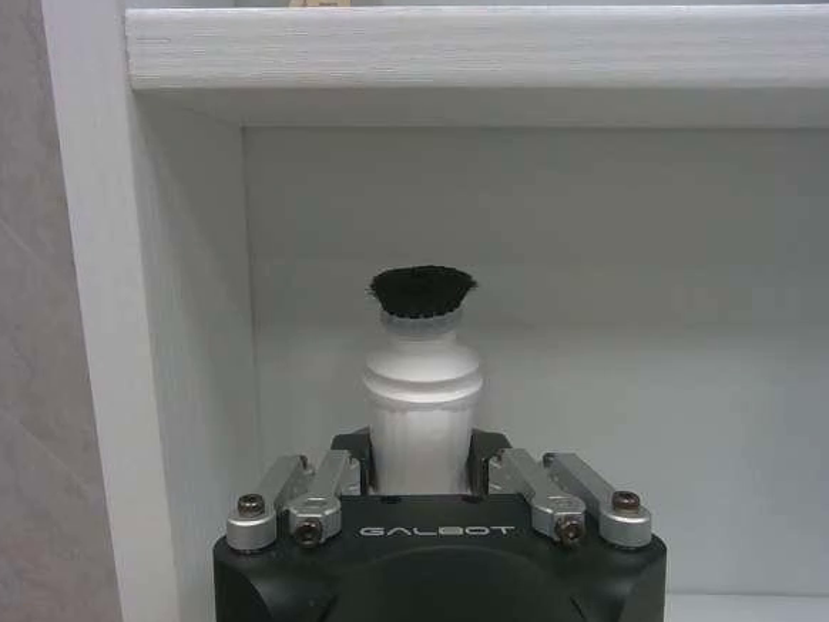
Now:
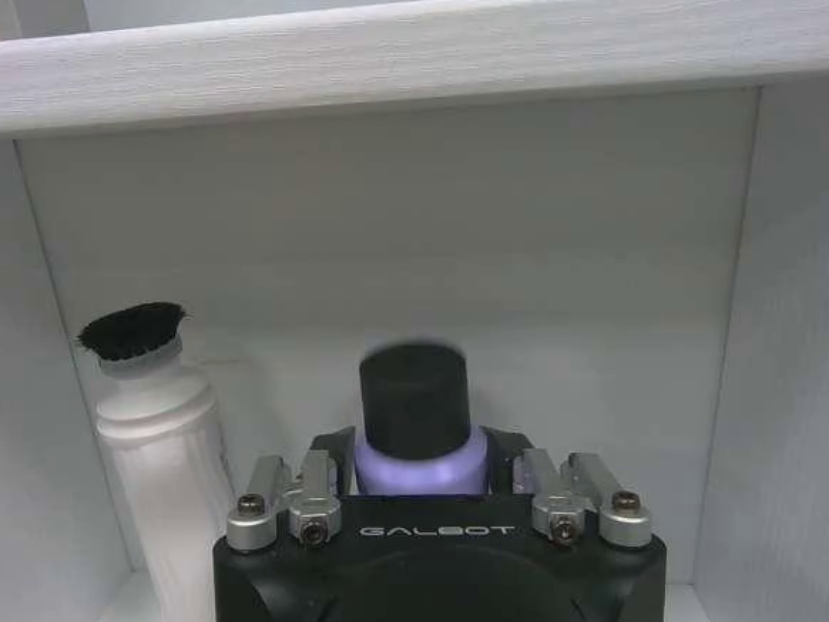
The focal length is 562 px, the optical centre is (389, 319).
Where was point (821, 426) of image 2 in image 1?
out of view
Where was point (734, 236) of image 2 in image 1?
out of view
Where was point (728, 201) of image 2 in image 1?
out of view
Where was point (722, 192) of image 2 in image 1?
out of view
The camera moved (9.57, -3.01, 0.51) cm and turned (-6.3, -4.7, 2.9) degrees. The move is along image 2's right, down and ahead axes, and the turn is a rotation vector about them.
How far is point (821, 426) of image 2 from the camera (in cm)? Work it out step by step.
Same point in image 1: out of view, so can't triangulate
Depth by eye ≈ 16.2 cm
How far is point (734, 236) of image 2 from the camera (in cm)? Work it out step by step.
Same point in image 1: out of view, so can't triangulate
Depth by eye ≈ 19.5 cm
